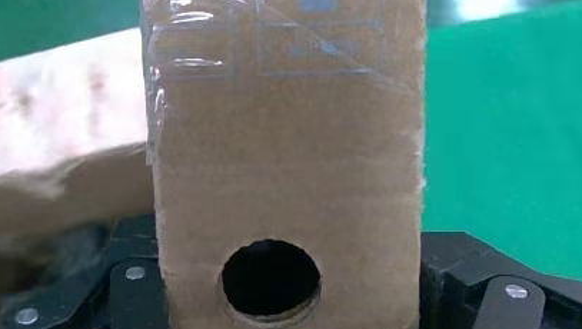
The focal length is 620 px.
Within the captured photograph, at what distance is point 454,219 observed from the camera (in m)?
0.615

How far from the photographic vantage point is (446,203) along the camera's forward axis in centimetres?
61.7

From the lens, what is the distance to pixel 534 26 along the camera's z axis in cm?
64.5

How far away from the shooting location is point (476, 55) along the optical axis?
63.8cm

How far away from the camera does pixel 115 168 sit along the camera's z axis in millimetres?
438

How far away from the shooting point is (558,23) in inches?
25.44

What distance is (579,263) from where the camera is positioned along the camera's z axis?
61.4 cm
